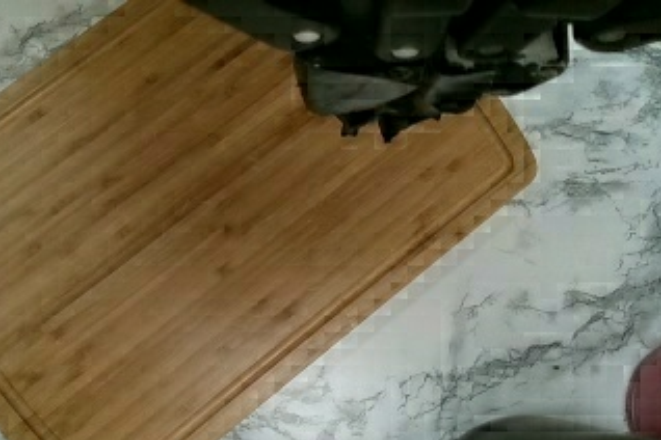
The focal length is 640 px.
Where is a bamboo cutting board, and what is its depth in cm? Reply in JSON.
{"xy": [194, 239], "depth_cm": 45.2}
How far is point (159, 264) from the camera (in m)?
0.449
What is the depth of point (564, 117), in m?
0.486
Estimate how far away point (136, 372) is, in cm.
43.8
